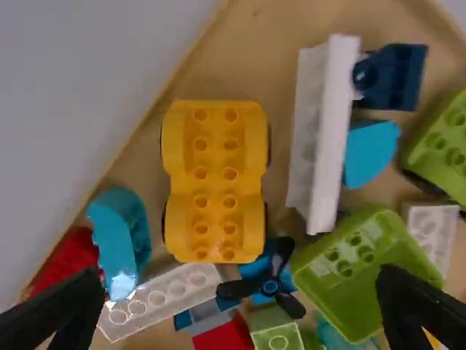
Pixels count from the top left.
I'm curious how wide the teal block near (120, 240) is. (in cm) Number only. 3.2
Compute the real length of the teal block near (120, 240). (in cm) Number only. 6.3
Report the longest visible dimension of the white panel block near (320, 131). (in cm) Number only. 9.9
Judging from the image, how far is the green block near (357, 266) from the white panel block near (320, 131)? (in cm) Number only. 9.6
